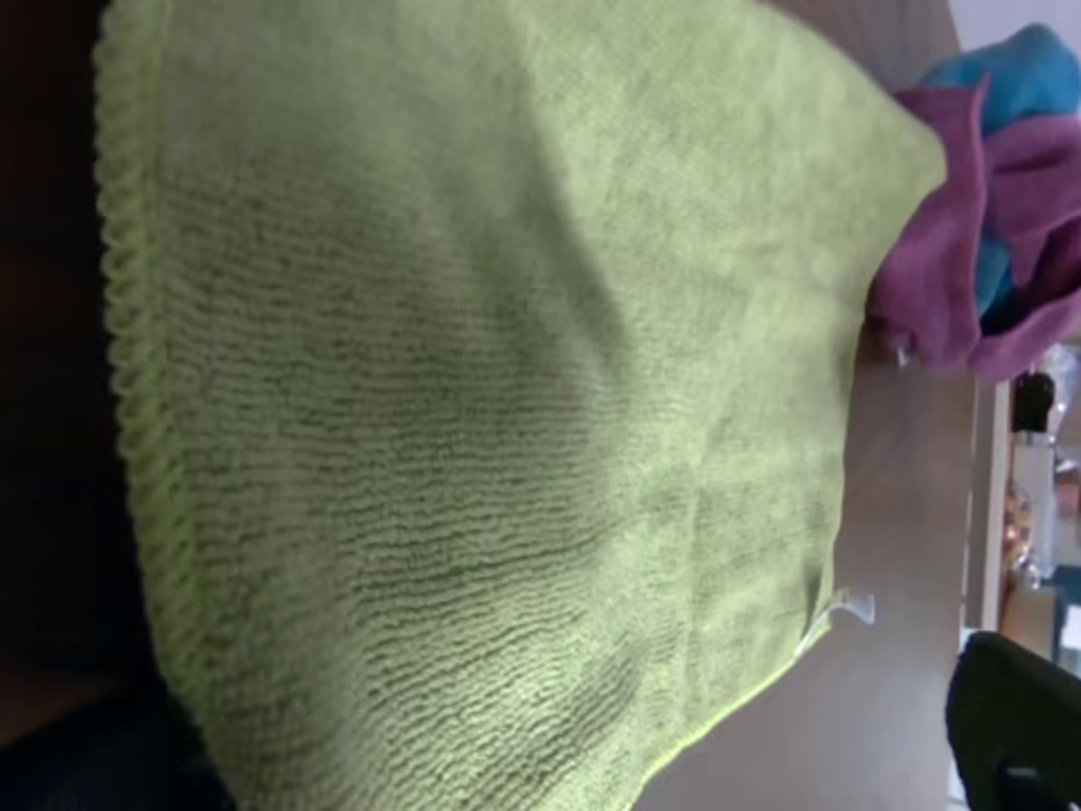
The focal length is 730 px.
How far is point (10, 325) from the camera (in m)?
0.074
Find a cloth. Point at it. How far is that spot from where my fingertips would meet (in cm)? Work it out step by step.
Where the fingertips would meet: at (597, 665), depth ≈ 9.5 cm
Cloth: at (1073, 203), depth ≈ 35.1 cm
Forward = object depth - fingertip depth = 35.1 - 9.5 = 25.6 cm
Right of the fingertips ≈ 22.8 cm
Down from the fingertips ≈ -13.2 cm
Total distance = √(forward² + right² + down²) = √(25.6² + 22.8² + (-13.2)²) = 36.7 cm
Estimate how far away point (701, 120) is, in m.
0.192
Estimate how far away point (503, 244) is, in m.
0.136
